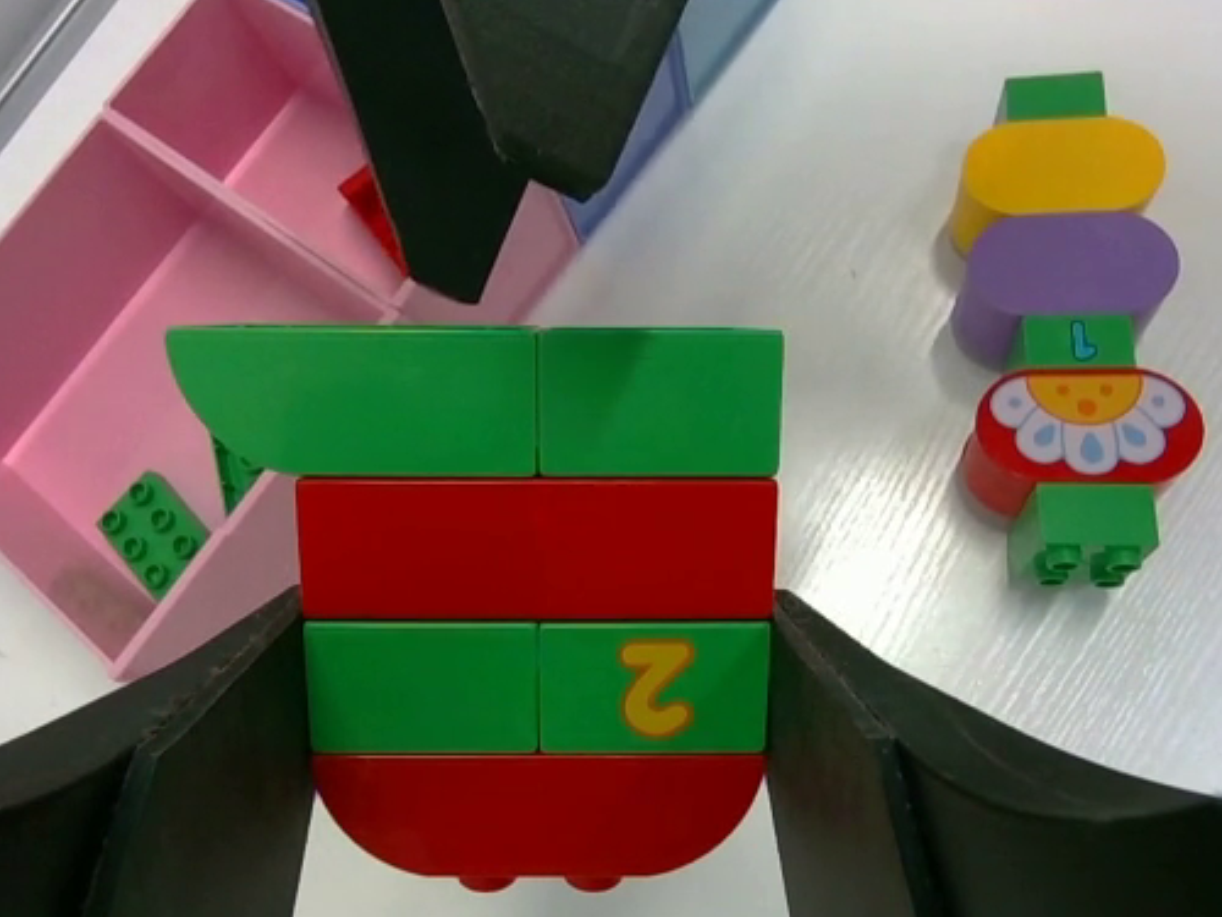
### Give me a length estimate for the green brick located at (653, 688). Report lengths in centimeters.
3.1 cm

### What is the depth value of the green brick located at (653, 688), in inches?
5.1 in

